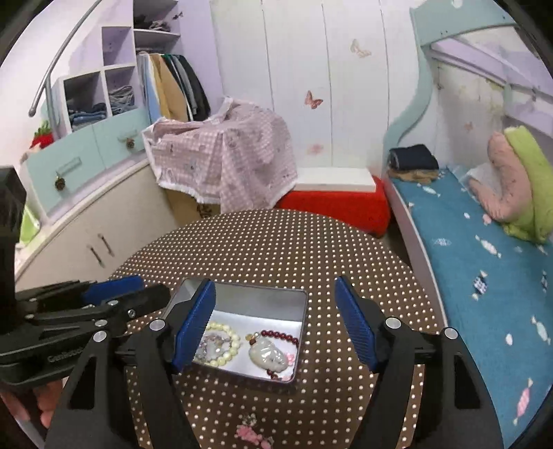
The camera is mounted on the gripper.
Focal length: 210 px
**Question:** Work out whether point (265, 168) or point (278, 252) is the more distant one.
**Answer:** point (265, 168)

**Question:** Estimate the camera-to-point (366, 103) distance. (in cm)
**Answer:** ~116.2 centimetres

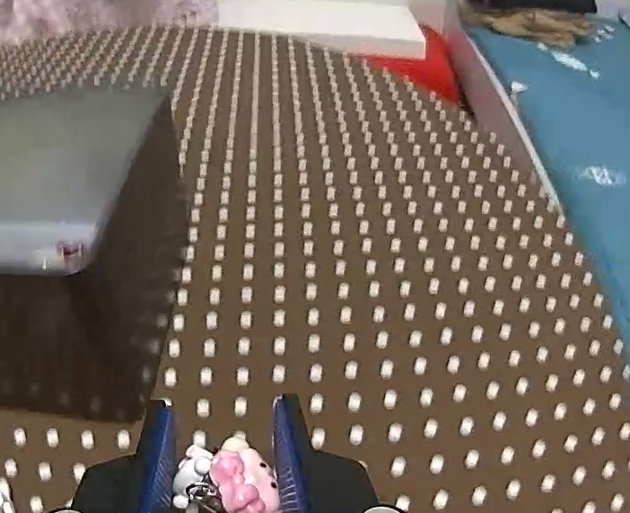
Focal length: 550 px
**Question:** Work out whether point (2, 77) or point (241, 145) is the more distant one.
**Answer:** point (2, 77)

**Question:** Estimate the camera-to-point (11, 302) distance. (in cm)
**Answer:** ~12.2 centimetres

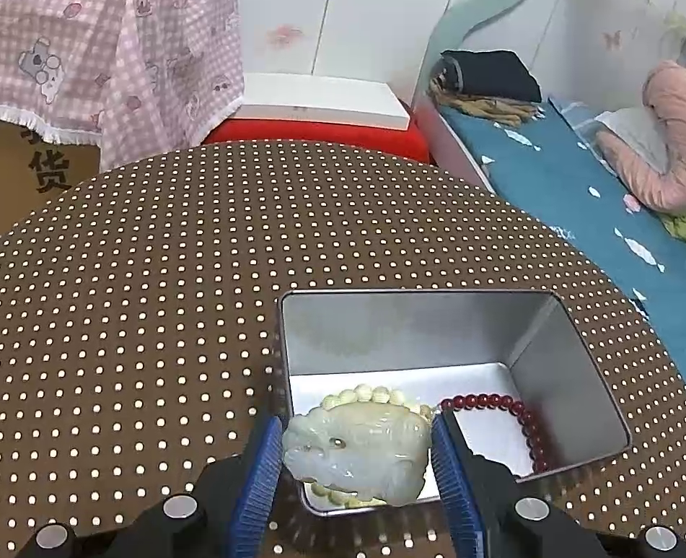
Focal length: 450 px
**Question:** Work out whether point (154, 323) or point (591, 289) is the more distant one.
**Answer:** point (591, 289)

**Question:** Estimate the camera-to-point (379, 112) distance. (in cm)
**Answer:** ~129.8 centimetres

